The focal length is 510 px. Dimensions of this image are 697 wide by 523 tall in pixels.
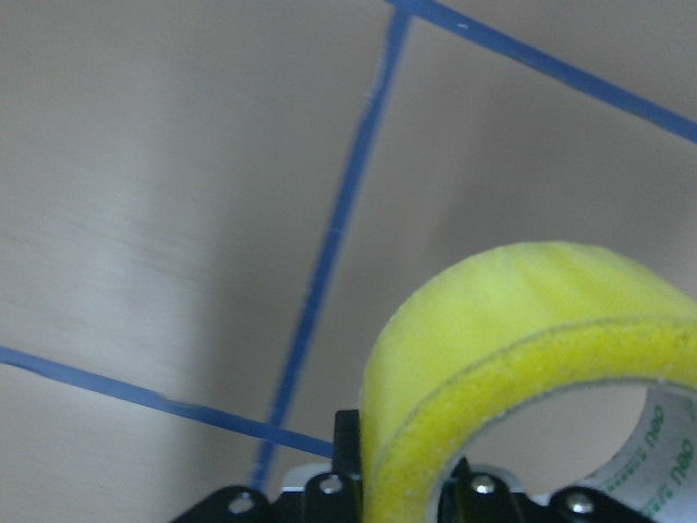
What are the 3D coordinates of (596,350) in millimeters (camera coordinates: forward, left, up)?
(111, -52, -20)

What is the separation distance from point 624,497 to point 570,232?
160 millimetres

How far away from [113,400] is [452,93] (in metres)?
0.274

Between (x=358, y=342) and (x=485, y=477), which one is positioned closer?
(x=485, y=477)

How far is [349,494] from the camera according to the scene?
11.3 centimetres

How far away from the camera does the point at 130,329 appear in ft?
1.004

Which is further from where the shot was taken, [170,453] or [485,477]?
[170,453]

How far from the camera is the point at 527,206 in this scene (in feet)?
0.965

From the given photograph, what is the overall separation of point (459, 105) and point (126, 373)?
9.95 inches

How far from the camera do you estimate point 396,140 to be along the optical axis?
0.283m

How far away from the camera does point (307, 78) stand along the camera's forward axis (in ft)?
0.895

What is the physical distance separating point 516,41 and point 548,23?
0.059ft

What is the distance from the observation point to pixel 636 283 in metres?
0.128

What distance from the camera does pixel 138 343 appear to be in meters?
0.308

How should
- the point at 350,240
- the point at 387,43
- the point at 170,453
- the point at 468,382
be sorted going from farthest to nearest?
the point at 170,453
the point at 350,240
the point at 387,43
the point at 468,382

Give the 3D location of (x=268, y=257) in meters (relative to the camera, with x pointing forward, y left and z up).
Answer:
(0.297, 0.052, 0.001)

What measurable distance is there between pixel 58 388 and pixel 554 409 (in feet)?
1.026

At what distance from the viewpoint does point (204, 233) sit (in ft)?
0.960

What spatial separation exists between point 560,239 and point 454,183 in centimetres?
7.2

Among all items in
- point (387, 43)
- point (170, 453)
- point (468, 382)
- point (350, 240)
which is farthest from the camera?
point (170, 453)

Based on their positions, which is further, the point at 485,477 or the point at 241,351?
the point at 241,351

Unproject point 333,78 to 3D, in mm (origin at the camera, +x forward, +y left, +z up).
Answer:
(273, 13, 97)

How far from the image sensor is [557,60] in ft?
0.900
